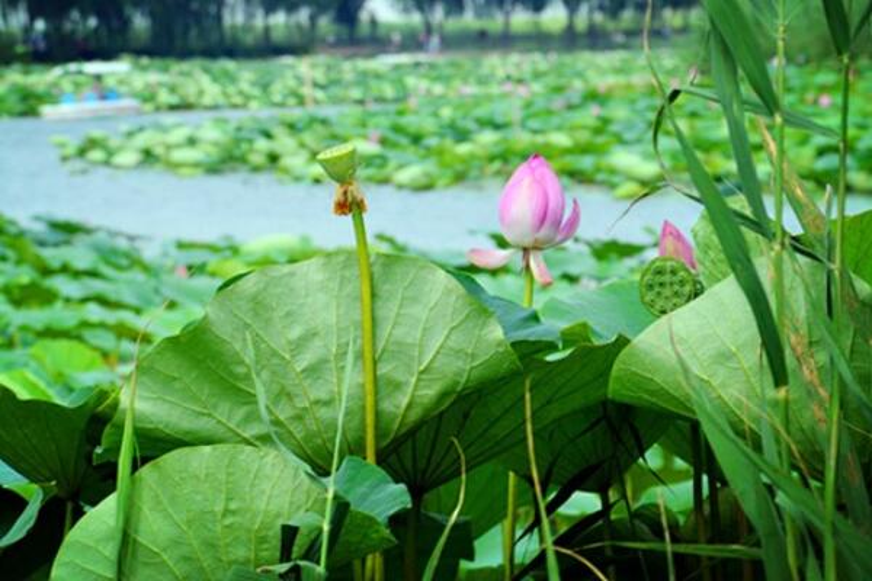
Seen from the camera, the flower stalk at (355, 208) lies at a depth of 8.0 feet.
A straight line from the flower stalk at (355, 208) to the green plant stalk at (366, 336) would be 0.6 feet long.
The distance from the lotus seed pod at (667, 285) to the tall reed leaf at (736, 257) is 1.8 feet.
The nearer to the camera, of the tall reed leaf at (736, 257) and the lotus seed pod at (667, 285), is the tall reed leaf.
